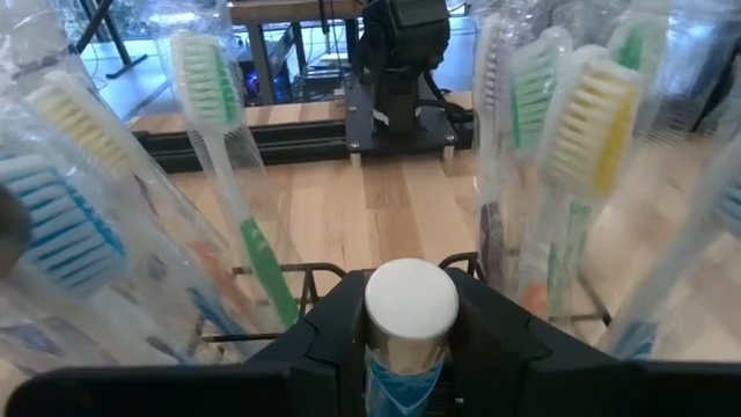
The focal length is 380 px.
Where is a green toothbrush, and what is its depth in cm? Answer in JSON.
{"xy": [206, 88], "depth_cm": 11.4}
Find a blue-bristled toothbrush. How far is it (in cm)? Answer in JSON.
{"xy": [713, 218], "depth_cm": 7.1}
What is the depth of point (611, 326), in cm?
10.2
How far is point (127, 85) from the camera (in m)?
3.311
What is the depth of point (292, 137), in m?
0.470
